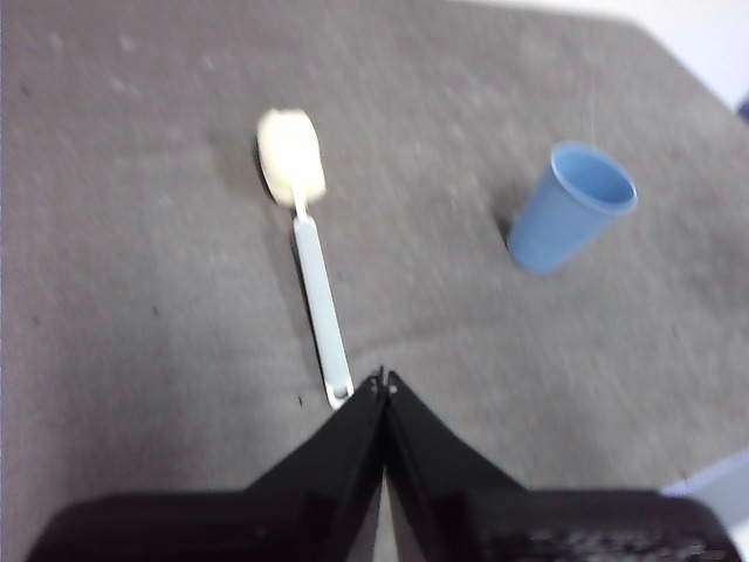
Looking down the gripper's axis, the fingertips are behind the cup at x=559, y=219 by 13.4 in.
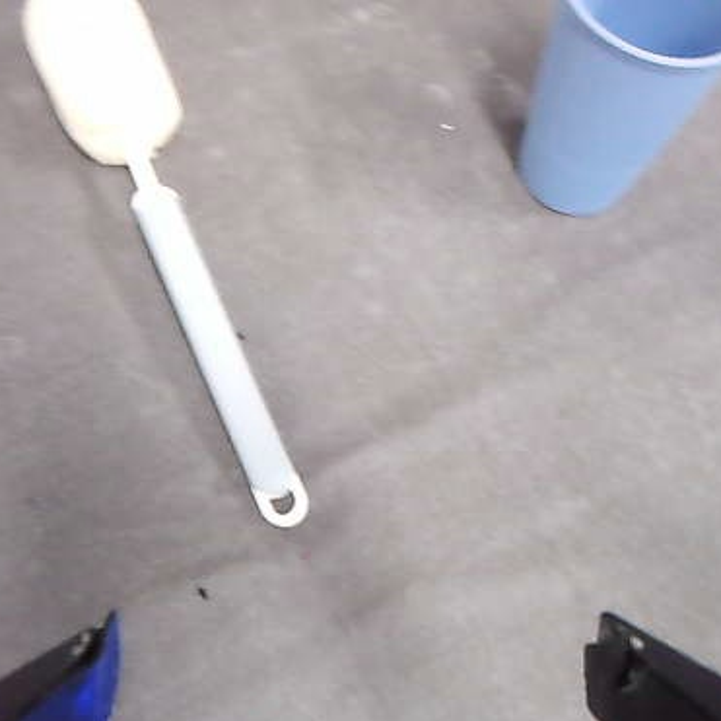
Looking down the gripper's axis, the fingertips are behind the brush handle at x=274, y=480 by 8.7 in.
